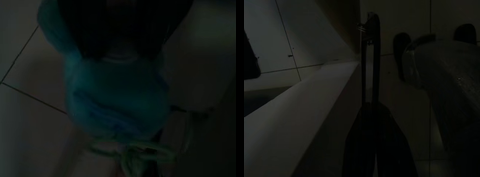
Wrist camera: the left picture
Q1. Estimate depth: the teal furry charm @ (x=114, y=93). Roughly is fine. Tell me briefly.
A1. It's 93 mm away.

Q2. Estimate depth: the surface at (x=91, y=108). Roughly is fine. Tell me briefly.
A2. It's 95 mm away.

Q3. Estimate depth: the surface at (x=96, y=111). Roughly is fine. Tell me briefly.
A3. It's 95 mm away.

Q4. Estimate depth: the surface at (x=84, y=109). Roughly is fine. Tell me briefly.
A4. It's 95 mm away.

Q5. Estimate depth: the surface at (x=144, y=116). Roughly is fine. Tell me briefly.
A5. It's 99 mm away.

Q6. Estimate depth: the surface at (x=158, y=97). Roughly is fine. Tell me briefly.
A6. It's 98 mm away.

